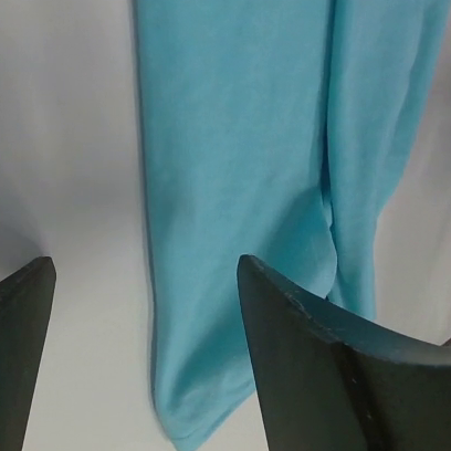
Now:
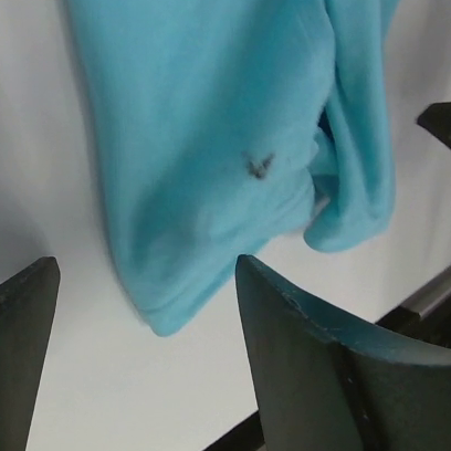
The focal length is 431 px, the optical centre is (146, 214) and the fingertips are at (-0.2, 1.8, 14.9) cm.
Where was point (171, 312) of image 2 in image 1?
[192, 438]
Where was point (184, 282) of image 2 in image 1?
[205, 420]
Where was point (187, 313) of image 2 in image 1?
[204, 436]
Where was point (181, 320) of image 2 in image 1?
[200, 441]
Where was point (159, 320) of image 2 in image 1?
[183, 444]
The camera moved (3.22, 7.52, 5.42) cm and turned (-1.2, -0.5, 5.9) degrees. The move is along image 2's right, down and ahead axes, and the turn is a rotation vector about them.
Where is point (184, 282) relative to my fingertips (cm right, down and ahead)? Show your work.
Same point in image 1: (205, 420)
Lens distortion: small
Without the rotation = (205, 420) rotated by (1.2, 0.5, -5.9) degrees = (228, 402)
Shift in y = 402 - 282 = 120 px
Pixels from centre = 402 - 214 = 188 px
Depth = (focal length * move down - pixels from centre * move ahead) / shift = (431 * 7.52 - 188 * 5.42) / 120 = (3241.12 - 1018.96) / 120 = 2222.16 / 120 = 18.5 cm
Right of the camera = (x - centre x) * depth / focal length = (184 - 146) * 18.5 / 431 = 1.6 cm
Down from the camera = (y - centre y) * depth / focal length = (282 - 214) * 18.5 / 431 = 2.9 cm
Offset = (right, down, depth) - fingertips = (1.6, 2.9, 18.5) - (-0.2, 1.8, 14.9) = (1.8, 1.1, 3.6) cm
Between the fingers? no
